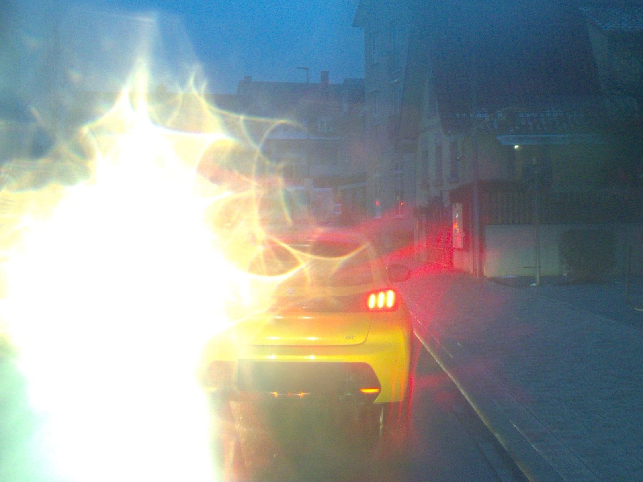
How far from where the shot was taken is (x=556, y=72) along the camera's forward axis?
43.7 metres

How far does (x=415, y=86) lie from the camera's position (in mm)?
48329

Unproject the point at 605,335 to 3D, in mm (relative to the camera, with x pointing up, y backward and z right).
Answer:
(-1085, -16004, 3300)

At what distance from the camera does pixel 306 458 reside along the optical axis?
28.5 ft

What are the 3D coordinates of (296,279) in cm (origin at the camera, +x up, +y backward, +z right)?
(-25, -882, -16)

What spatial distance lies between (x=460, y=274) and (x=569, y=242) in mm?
2518

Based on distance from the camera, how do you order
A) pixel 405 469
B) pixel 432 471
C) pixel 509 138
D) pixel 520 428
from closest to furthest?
pixel 432 471 → pixel 405 469 → pixel 520 428 → pixel 509 138

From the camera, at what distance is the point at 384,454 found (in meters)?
8.72

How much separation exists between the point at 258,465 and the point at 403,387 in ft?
3.49

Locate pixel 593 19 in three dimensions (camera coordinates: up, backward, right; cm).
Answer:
(722, -4510, 891)

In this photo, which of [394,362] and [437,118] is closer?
[394,362]

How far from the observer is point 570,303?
1981 cm

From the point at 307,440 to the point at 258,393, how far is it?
43cm

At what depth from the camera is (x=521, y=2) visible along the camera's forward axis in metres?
45.4

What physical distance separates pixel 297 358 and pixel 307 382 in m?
0.17

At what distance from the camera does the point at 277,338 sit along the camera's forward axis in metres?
8.78

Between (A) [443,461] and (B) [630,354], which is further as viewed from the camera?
(B) [630,354]

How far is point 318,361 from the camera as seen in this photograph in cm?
880

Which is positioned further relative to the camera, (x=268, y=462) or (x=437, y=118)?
(x=437, y=118)

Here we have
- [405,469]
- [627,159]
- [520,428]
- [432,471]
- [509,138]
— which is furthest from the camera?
[509,138]

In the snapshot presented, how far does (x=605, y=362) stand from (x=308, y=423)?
5363mm

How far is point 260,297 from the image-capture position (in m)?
8.86

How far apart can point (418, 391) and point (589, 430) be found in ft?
4.29
